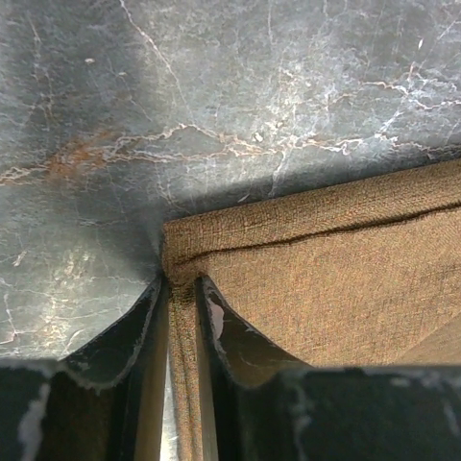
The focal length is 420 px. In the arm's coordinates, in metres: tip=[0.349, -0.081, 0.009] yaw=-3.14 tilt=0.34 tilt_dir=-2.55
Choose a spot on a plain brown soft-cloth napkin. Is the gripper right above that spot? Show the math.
Plain brown soft-cloth napkin: at (398, 268)
Where the gripper would land: (178, 279)
Error right in the picture ~ 0.098 m
Error up in the picture ~ -0.018 m, ignoring height (the point only appears above the landing spot because of the viewpoint)
Picture right, in the arm's axes = (cos(yaw), sin(yaw)) = (cos(-3.14), sin(-3.14)) = (-1.000, -0.002)
Picture up, in the arm's axes = (-sin(yaw), cos(yaw)) = (0.002, -1.000)
Move = error right * picture right + error up * picture up = 0.098 * (-1.000, -0.002) + (-0.018) * (0.002, -1.000) = (-0.098, 0.018) m
New position = tip + move = (0.349, -0.081) + (-0.098, 0.018) = (0.251, -0.063) m
Length of the move = sqrt((-0.098)**2 + 0.018**2) = 0.100 m
Lined up (within 0.02 m)? 0.100 >= 0.02, so no
